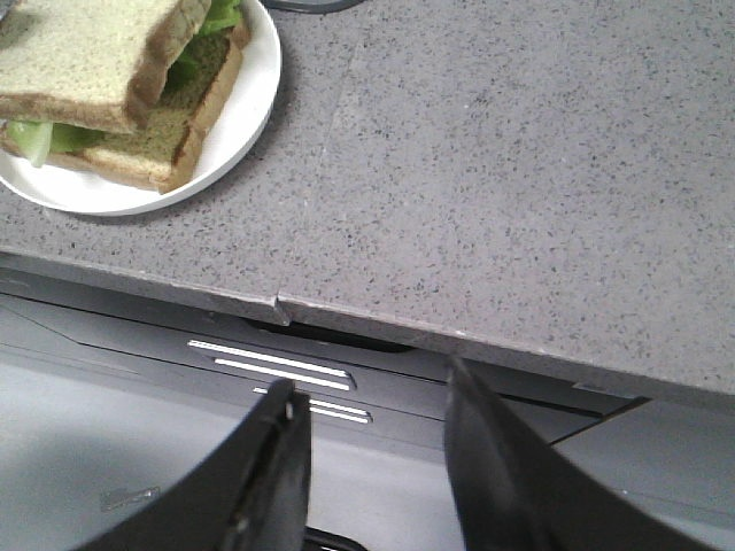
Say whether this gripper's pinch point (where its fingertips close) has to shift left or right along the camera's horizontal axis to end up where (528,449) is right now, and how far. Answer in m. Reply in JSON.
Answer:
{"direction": "right", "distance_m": 0.021}

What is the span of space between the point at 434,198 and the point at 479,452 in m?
0.234

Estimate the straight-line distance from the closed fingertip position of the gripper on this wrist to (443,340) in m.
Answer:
0.177

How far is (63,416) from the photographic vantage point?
1138mm

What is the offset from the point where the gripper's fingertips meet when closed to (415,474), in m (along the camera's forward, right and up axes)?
(0.936, 0.092, -0.362)

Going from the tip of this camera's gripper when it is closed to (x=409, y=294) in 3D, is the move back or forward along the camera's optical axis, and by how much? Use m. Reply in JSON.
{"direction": "forward", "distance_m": 0.174}

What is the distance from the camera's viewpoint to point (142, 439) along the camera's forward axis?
1.108 m

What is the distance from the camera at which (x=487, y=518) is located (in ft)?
0.247

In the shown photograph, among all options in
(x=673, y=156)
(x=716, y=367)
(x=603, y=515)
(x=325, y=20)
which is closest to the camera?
(x=603, y=515)

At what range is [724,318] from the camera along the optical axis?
0.272m

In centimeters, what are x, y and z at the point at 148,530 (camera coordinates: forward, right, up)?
(6.6, -2.5, -3.1)

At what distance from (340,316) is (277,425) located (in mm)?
205

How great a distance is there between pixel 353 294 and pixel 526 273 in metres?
0.089

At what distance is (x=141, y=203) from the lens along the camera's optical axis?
30.2 cm

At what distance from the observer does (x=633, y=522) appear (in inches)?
2.51

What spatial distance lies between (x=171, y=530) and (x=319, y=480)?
106.9cm

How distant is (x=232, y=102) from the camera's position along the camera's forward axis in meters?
0.342

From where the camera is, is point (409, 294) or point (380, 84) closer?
point (409, 294)

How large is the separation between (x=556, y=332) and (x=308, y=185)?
0.154 metres

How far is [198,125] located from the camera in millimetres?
323

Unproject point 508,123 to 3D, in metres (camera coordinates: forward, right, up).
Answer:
(0.326, 0.083, 0.080)

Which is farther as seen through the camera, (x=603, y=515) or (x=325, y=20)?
(x=325, y=20)

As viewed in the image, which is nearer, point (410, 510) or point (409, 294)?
point (409, 294)

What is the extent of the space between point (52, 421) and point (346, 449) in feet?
1.937

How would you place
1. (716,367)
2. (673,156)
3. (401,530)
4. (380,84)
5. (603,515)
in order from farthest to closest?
(401,530), (380,84), (673,156), (716,367), (603,515)

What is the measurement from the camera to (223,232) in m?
0.313

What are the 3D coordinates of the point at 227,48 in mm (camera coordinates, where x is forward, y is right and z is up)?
(337, -81, 126)
